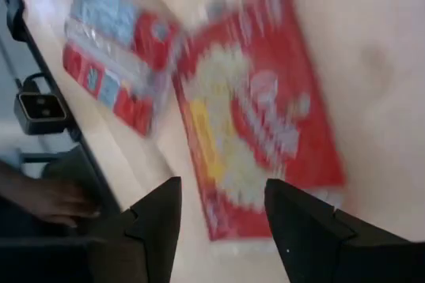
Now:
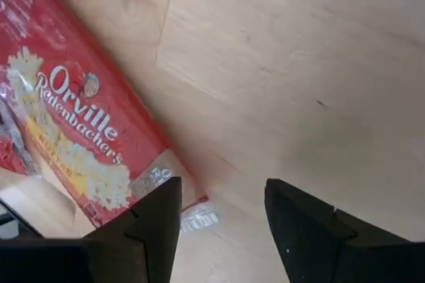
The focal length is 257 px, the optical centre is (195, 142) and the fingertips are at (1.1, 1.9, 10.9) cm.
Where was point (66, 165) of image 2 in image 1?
[213, 150]
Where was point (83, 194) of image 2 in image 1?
[213, 180]
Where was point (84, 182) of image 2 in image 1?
[223, 171]
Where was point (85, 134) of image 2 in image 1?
[258, 137]
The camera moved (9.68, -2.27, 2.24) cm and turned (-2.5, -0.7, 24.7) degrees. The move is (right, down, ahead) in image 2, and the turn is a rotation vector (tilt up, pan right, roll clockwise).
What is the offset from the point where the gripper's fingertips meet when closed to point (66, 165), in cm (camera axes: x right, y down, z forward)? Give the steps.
Same point in image 1: (213, 150)
Lens distortion: small
With the camera's turn undone = (213, 150) rotated by (2.5, 0.7, -24.7) degrees = (215, 130)
Parallax in x = 215 − 66 = 149 px
Pixels from centre = 215 − 195 = 20 px
Depth = (focal length × move right − pixels from centre × move ahead) / parallax = (257 × 9.68 − 20 × 2.24) / 149 = (2487.76 − 44.8) / 149 = 2442.96 / 149 = 16.4 cm
Right of the camera = (x − centre x) × depth / focal length = (66 − 195) × 16.4 / 257 = -8.2 cm
Down from the camera = (y − centre y) × depth / focal length = (165 − 142) × 16.4 / 257 = 1.5 cm
From the fingertips = (right, down, depth) − fingertips = (-8.2, 1.5, 16.4) − (1.1, 1.9, 10.9) = (-9.3, -0.4, 5.5) cm
Between the fingers? no
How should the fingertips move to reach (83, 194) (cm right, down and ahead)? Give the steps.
Same point in image 1: (213, 180)
Lens distortion: small
With the camera's turn undone = (213, 180) rotated by (2.5, 0.7, -24.7) degrees = (228, 157)
Parallax in x = 228 − 83 = 145 px
Pixels from centre = 228 − 195 = 33 px
Depth = (focal length × move right − pixels from centre × move ahead) / parallax = (257 × 9.68 − 33 × 2.24) / 145 = (2487.76 − 73.92) / 145 = 2413.84 / 145 = 16.6 cm
Right of the camera = (x − centre x) × depth / focal length = (83 − 195) × 16.6 / 257 = -7.2 cm
Down from the camera = (y − centre y) × depth / focal length = (194 − 142) × 16.6 / 257 = 3.4 cm
From the fingertips = (right, down, depth) − fingertips = (-7.2, 3.4, 16.6) − (1.1, 1.9, 10.9) = (-8.3, 1.5, 5.7) cm
Between the fingers? no
